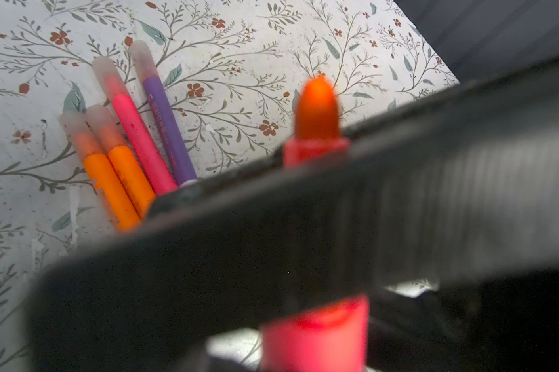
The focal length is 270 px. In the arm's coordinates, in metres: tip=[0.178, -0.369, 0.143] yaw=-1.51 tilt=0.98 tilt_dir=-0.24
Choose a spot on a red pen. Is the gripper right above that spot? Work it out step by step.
Red pen: at (321, 352)
Where the gripper would land: (234, 323)
Gap right in the image ~ -0.022 m (as if seen from straight overhead; perspective puts the point's pixel right of the landing spot)
Gap up in the image ~ -0.001 m
Image right, in the arm's axes = (cos(yaw), sin(yaw)) = (cos(-1.51), sin(-1.51)) = (0.061, -0.998)
Image up, in the arm's axes = (-sin(yaw), cos(yaw)) = (0.998, 0.061)
Move = gap right * image right + gap up * image up = -0.022 * (0.061, -0.998) + (-0.001) * (0.998, 0.061) = (-0.002, 0.022) m
New position = tip + move = (0.178, -0.369) + (-0.002, 0.022) = (0.176, -0.347) m
Distance to move = sqrt((-0.002)**2 + 0.022**2) = 0.022 m
Lined up (within 0.02 m)? 0.022 >= 0.02, so no
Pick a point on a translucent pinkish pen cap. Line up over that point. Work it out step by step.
Translucent pinkish pen cap: at (139, 48)
Where the gripper would land: (234, 323)
Gap right in the image ~ -0.107 m
Gap up in the image ~ 0.198 m
Image right, in the arm's axes = (cos(yaw), sin(yaw)) = (cos(-1.51), sin(-1.51)) = (0.061, -0.998)
Image up, in the arm's axes = (-sin(yaw), cos(yaw)) = (0.998, 0.061)
Move = gap right * image right + gap up * image up = -0.107 * (0.061, -0.998) + 0.198 * (0.998, 0.061) = (0.191, 0.119) m
New position = tip + move = (0.178, -0.369) + (0.191, 0.119) = (0.369, -0.250) m
Distance to move = sqrt(0.191**2 + 0.119**2) = 0.225 m
Lined up before moving (within 0.02 m)? 0.225 >= 0.02, so no
